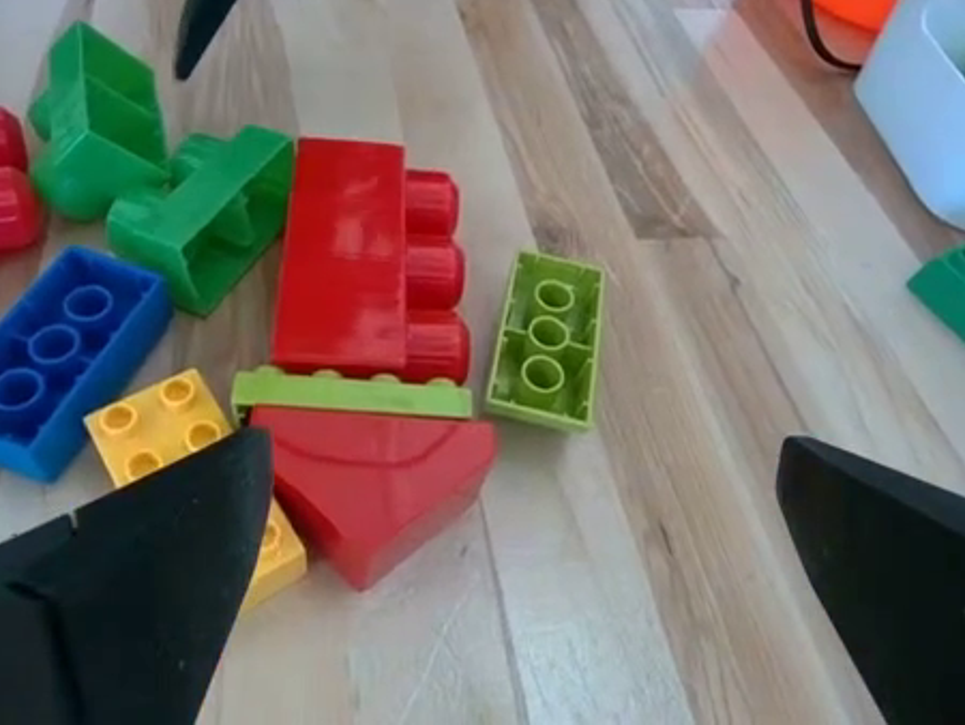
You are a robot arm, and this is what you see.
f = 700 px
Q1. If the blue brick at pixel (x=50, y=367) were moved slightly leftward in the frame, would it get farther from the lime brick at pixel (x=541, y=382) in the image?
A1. yes

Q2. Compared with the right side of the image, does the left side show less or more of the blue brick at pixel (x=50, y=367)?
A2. more

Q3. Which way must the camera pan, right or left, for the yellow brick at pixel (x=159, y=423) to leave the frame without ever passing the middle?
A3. right

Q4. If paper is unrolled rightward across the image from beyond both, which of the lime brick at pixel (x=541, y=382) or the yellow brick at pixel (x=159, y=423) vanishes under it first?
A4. the yellow brick

